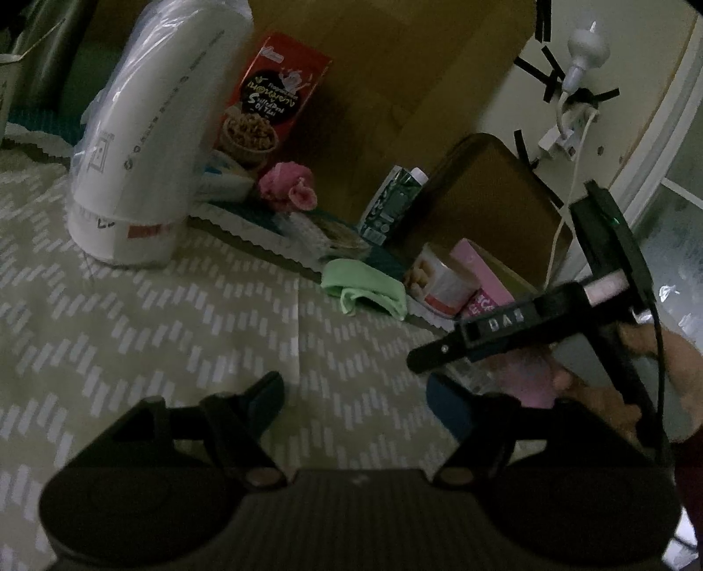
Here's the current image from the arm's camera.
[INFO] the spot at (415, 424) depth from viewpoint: 19 centimeters.
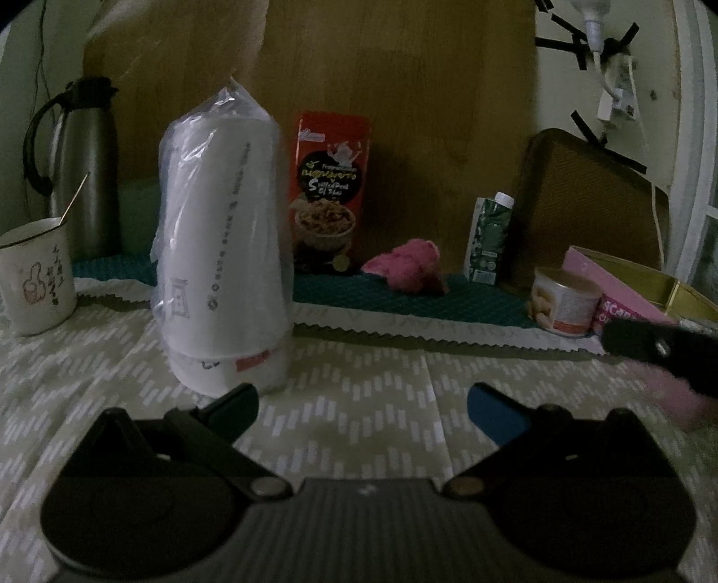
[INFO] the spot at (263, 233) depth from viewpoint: 15 centimeters.
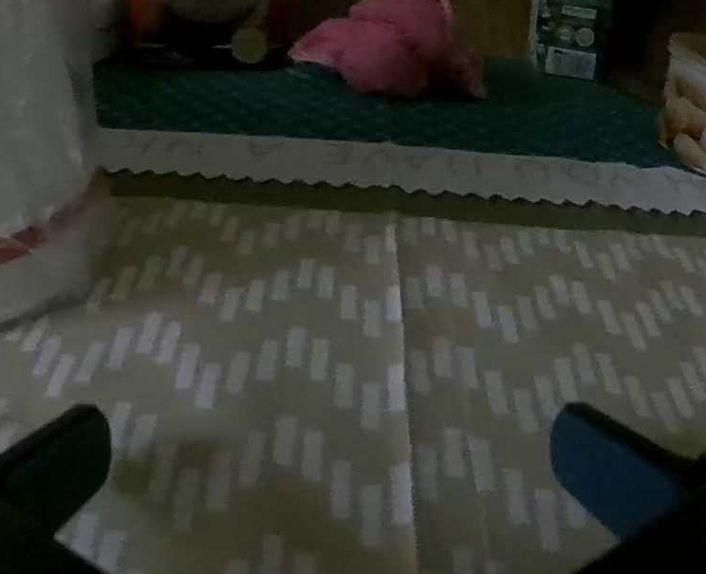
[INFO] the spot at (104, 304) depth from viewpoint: 19 centimeters.
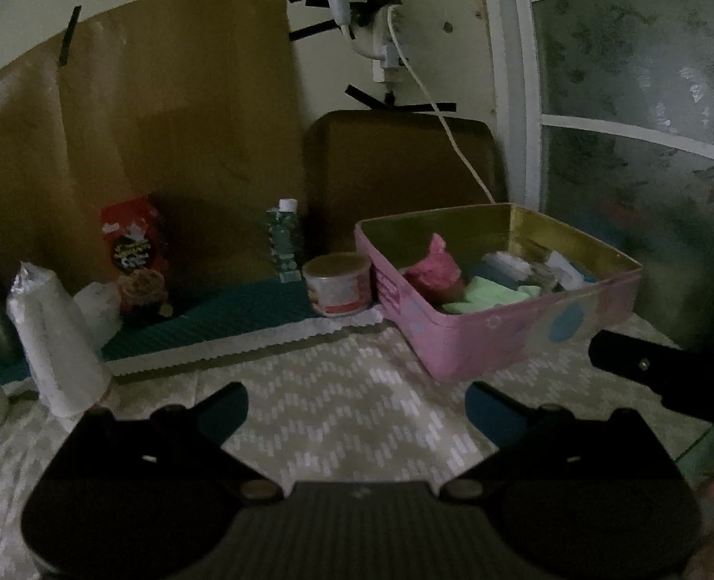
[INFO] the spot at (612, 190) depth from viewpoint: 43 centimeters.
